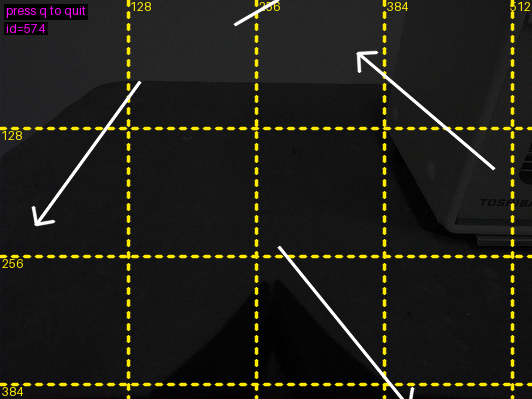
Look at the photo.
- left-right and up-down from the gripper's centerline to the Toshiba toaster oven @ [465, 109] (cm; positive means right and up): (+13, +4)
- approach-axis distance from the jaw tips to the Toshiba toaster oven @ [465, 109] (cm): 16
